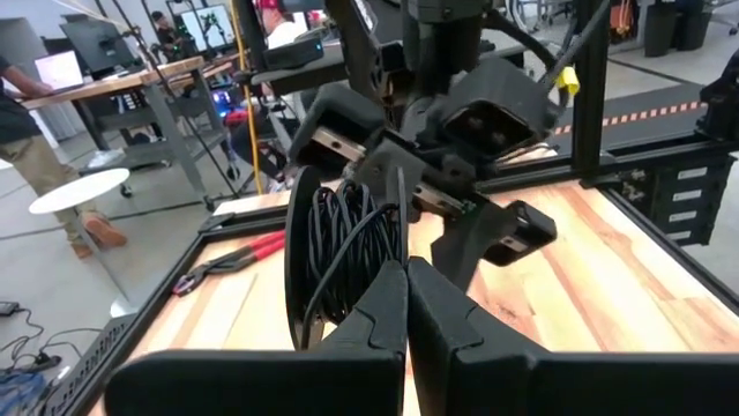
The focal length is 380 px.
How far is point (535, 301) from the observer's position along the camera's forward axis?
1.497 ft

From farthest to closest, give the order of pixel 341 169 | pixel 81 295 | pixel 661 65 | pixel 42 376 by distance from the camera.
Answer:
1. pixel 661 65
2. pixel 81 295
3. pixel 42 376
4. pixel 341 169

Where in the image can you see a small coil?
(348, 247)

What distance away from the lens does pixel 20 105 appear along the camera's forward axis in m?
2.332

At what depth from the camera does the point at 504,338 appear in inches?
2.42

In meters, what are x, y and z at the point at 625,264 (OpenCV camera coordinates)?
(0.324, 0.067, 0.475)

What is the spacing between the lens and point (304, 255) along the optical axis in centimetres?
13.4

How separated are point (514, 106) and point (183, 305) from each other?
1.935ft

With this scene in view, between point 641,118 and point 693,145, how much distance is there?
248.0 cm

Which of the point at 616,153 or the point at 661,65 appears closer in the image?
the point at 616,153

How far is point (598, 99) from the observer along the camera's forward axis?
1.971ft

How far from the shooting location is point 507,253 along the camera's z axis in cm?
27.4

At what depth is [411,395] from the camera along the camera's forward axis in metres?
0.382

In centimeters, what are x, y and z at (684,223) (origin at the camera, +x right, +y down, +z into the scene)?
(58.3, 2.2, 69.3)

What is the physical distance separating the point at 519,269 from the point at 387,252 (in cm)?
42.8

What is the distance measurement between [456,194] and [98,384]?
1.722 ft

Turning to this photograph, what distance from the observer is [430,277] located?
89 mm

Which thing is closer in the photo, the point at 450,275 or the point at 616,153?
the point at 450,275
